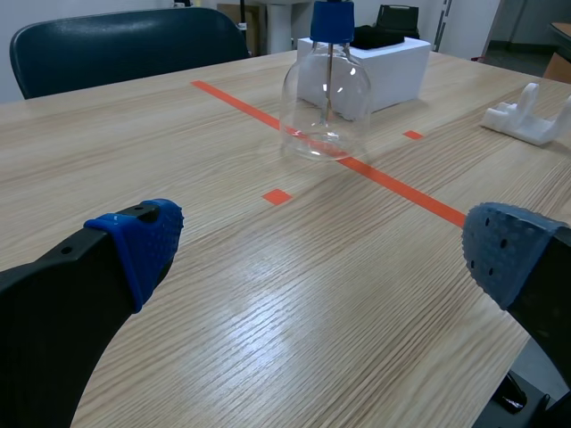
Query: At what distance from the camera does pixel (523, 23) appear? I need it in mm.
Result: 3434 mm
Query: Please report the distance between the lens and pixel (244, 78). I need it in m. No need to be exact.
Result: 0.58 m
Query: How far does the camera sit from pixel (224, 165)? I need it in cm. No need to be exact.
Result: 36 cm
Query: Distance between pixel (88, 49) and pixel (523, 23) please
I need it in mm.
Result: 4239 mm
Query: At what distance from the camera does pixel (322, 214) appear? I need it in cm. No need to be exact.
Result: 30 cm
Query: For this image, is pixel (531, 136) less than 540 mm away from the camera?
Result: yes
